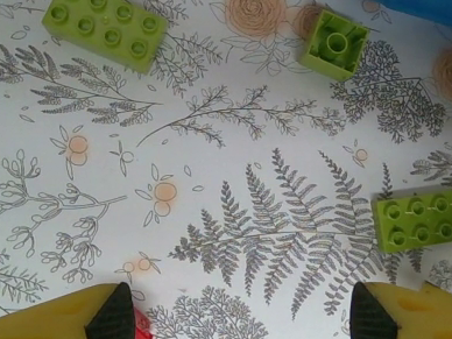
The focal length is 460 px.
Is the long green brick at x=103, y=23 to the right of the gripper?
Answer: nope
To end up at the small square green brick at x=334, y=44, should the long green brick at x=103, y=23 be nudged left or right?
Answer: right
